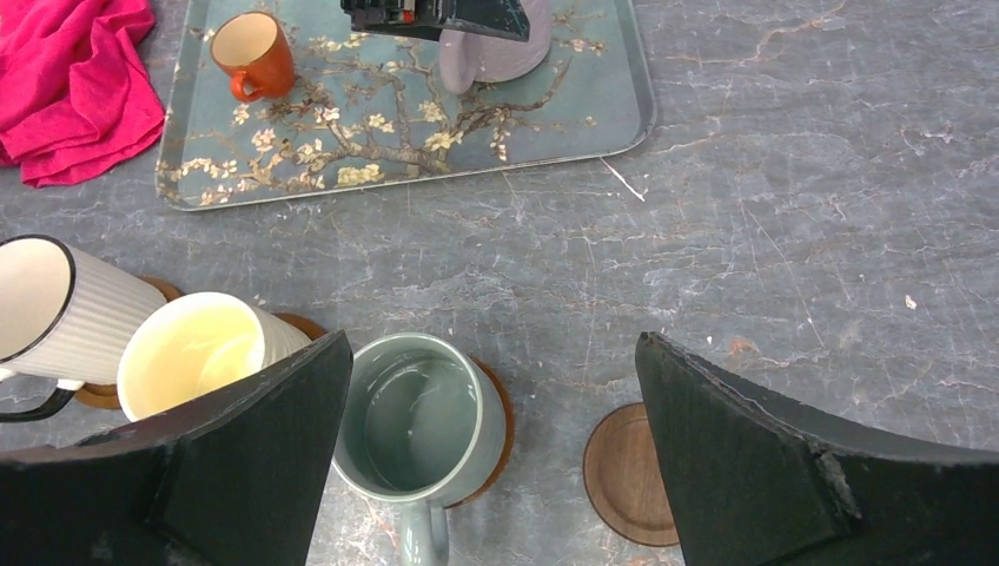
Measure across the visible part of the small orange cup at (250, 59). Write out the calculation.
True size: about 6.0 cm
Opposite edges: (224, 72), (287, 43)
Size in pixels = sqrt((287 - 224)^2 + (72 - 43)^2) = 69 px
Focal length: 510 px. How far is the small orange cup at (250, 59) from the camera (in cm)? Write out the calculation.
Depth = focal length * true size / size in pixels = 510 * 6.0 / 69 = 44.3 cm
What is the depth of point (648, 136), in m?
0.432
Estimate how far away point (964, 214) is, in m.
0.378
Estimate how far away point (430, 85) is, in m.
0.469
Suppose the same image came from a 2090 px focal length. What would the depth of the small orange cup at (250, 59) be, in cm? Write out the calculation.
Depth = focal length * true size / size in pixels = 2090 * 6.0 / 69 = 181.7 cm
